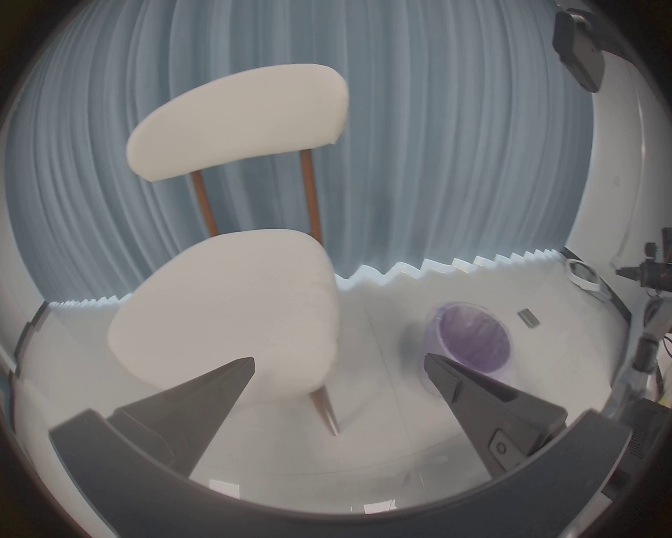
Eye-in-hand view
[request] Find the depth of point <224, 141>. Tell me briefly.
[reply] Depth: 30.1 cm.
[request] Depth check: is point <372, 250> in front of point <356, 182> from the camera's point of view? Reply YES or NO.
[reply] NO
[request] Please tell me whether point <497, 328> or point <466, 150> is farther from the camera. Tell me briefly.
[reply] point <466, 150>
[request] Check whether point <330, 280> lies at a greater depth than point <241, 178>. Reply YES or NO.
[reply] NO
